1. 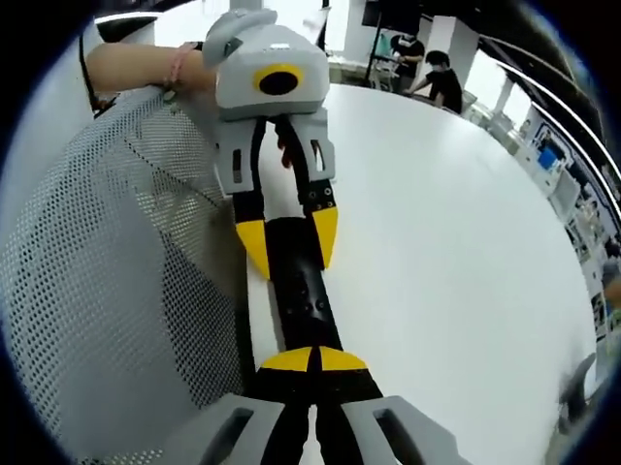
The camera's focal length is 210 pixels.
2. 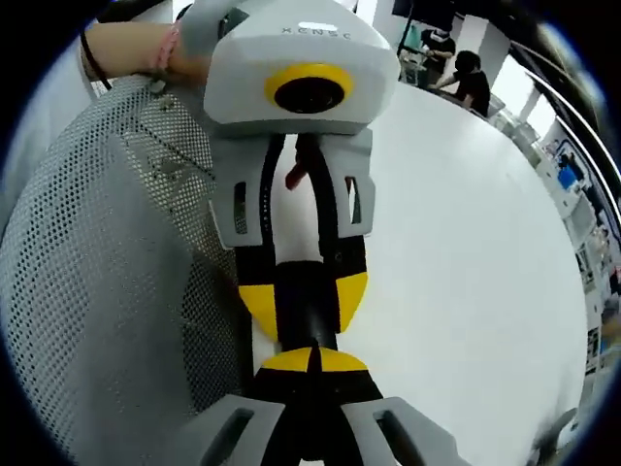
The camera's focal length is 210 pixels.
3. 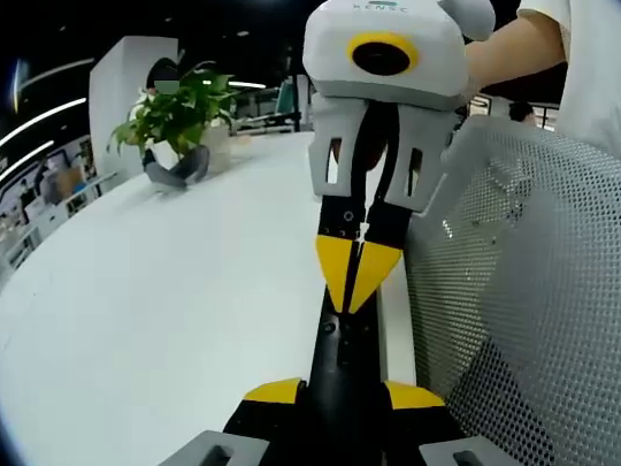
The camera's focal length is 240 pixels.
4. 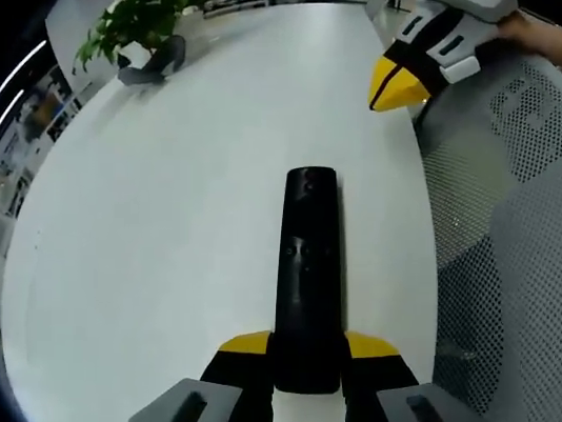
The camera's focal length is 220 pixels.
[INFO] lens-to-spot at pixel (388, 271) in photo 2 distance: 6.6 inches
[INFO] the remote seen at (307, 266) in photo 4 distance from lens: 4.5 inches
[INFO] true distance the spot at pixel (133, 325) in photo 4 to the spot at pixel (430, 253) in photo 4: 9.5 inches
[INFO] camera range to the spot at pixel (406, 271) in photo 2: 6.7 inches
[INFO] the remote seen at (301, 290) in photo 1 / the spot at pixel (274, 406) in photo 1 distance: 3.6 inches
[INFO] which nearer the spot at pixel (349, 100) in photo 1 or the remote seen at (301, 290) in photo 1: the remote seen at (301, 290) in photo 1
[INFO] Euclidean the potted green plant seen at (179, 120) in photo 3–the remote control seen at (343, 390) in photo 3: 25.5 inches
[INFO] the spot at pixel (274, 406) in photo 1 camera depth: 2.0 inches
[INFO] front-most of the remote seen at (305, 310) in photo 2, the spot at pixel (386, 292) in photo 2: the remote seen at (305, 310) in photo 2
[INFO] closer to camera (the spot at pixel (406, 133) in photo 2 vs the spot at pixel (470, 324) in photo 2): the spot at pixel (470, 324) in photo 2
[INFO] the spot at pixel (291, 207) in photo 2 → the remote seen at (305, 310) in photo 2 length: 3.9 inches
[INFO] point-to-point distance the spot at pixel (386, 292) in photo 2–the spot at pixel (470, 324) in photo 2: 4.2 inches
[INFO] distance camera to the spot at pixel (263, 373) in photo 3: 5.0 inches
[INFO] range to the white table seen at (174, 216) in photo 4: 7.2 inches
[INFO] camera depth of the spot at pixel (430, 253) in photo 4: 5.1 inches
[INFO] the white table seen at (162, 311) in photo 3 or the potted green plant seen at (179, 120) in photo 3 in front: the white table
